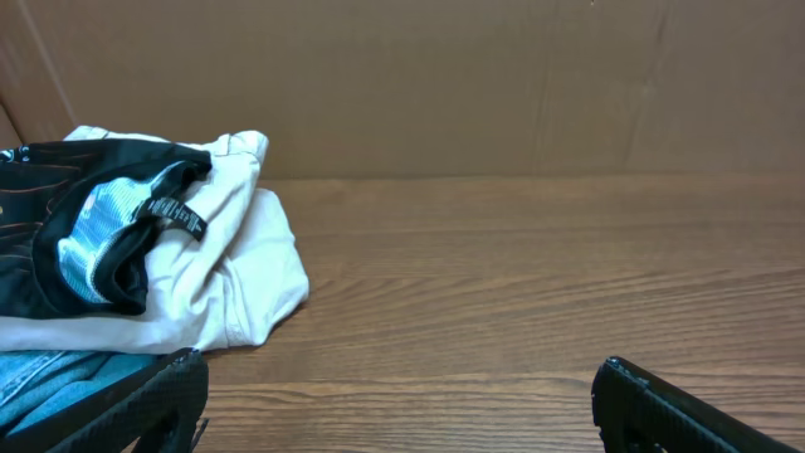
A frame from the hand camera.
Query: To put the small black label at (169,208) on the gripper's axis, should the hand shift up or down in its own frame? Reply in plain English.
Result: To aim directly at the small black label at (169,208), the end effector must shift, in its own frame, down.
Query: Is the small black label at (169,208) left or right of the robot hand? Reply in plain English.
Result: With respect to the fingers, the small black label at (169,208) is located on the left.
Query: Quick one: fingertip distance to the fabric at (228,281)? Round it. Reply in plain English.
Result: The fabric at (228,281) lies roughly 28 cm from the fingertips.
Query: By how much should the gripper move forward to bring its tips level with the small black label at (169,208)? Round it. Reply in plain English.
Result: Measured along the approach axis, the fingertips are short of the small black label at (169,208) by 22 cm.
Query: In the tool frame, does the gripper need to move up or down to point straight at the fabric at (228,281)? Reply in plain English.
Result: To aim directly at the fabric at (228,281), the end effector must shift, in its own frame, down.
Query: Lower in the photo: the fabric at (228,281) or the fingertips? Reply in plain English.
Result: The fingertips are lower in the photo.
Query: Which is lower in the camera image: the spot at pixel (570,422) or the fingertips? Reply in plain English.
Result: The spot at pixel (570,422) is lower in the camera image.
